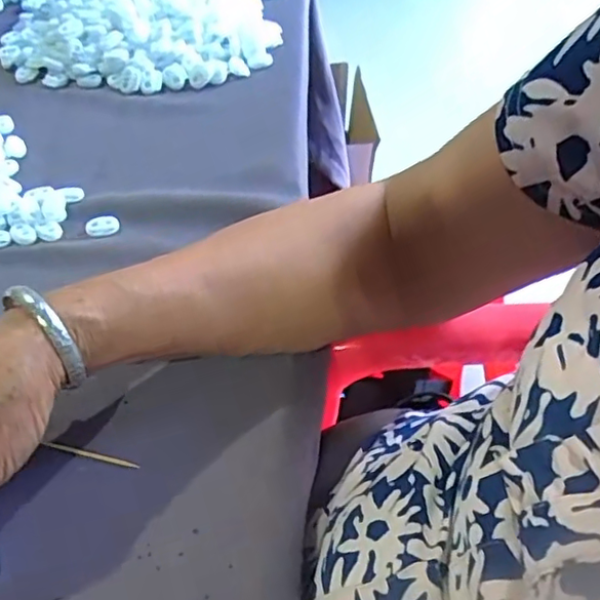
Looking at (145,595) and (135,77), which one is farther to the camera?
(135,77)

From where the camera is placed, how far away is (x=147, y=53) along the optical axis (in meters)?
0.57

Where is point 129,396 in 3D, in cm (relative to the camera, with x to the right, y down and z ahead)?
(-9.5, 5.4, 32.6)

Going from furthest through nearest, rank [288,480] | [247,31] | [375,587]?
1. [247,31]
2. [288,480]
3. [375,587]

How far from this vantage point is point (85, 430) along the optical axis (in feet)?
1.01

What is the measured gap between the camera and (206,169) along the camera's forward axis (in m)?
0.47

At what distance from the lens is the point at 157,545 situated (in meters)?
0.26

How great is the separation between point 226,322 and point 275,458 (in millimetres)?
74

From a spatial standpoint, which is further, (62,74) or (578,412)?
(62,74)

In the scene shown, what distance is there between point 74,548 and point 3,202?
0.27 meters

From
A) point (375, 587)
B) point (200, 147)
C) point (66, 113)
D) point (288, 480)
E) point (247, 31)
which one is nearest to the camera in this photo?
point (375, 587)

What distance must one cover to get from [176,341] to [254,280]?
0.05 meters

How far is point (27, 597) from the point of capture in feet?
0.81

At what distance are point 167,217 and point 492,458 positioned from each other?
0.28 metres

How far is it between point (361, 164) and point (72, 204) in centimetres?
56.4

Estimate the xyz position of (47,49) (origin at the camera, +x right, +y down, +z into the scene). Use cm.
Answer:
(-23.1, -22.1, 57.9)

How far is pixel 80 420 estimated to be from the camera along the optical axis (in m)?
0.31

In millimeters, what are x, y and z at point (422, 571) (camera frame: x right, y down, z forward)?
(47, 105, 224)

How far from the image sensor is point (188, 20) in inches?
23.48

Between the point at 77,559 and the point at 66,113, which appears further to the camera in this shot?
the point at 66,113

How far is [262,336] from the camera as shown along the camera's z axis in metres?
0.32

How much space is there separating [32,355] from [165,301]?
6.9 centimetres

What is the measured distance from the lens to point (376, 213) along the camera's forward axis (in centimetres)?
34.0
